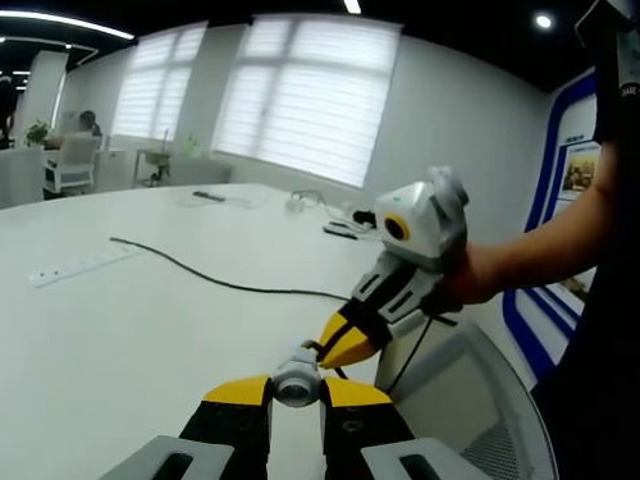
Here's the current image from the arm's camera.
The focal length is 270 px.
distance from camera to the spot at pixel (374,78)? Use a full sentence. Relative to the camera, the spot at pixel (374,78) sits at a depth of 216.4 cm.
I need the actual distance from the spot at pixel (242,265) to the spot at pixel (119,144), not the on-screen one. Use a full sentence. As the crow flies, the spot at pixel (242,265) to the spot at pixel (119,144) is 447.8 cm.
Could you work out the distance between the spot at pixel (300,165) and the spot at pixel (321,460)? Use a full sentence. Measured in 3D, the distance from the spot at pixel (300,165) to the spot at pixel (321,460) is 252.8 cm.
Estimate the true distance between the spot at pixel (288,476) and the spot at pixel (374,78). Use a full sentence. The Euclidean distance from the spot at pixel (288,476) to the spot at pixel (374,78) measures 268.2 cm.
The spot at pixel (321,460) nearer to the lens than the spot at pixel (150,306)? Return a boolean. true
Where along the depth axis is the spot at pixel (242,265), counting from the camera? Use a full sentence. The z-distance from the camera to the spot at pixel (242,265) is 66.0 cm.
